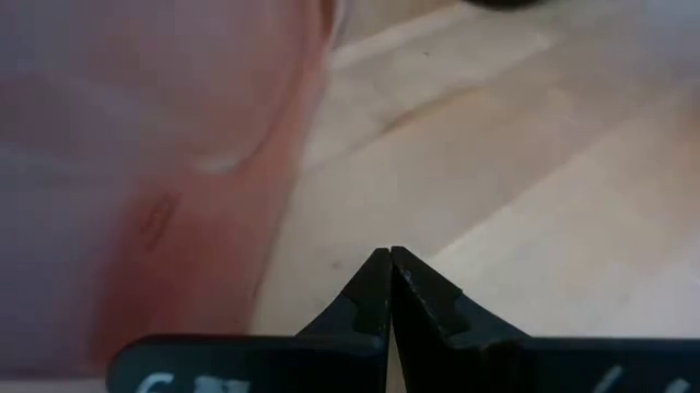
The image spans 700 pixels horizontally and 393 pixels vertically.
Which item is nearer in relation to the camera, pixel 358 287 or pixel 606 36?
pixel 358 287

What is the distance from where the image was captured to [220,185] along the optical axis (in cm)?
12.0

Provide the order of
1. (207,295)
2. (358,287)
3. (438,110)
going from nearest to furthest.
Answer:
1. (358,287)
2. (207,295)
3. (438,110)

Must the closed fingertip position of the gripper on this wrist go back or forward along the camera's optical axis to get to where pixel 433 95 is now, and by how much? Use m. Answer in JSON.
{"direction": "forward", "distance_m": 0.028}

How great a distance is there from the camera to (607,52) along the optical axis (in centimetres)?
14.9

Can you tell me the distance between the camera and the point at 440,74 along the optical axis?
142mm

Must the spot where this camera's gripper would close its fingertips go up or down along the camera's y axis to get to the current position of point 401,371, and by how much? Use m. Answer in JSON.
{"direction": "down", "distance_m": 0.025}

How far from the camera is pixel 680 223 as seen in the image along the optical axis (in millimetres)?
115

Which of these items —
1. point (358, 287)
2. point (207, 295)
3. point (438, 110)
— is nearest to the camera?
point (358, 287)

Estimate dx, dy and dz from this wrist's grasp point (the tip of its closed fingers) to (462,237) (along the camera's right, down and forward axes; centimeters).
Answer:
(2.4, -0.7, 0.2)

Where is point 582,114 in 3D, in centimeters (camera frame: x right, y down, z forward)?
(8.8, -3.3, 13.5)

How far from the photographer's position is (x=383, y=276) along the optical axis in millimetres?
83

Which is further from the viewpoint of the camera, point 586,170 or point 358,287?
point 586,170

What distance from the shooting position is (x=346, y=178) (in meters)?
0.121

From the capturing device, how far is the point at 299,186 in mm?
119

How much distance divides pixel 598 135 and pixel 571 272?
57 mm

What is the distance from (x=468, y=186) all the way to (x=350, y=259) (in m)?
0.048

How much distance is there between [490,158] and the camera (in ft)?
0.411

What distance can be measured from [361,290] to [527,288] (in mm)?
59

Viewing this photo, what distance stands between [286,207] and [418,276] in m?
0.052

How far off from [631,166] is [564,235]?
0.040 m

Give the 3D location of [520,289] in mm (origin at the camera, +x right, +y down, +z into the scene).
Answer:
(49, 27, 104)

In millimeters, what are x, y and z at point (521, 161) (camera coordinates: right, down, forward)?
(60, -14, 125)

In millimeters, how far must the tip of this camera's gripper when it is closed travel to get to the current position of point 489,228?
35

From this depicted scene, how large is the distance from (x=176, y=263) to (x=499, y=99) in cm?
12.9

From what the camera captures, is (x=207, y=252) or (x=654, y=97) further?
(x=654, y=97)

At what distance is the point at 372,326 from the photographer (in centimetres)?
6.0
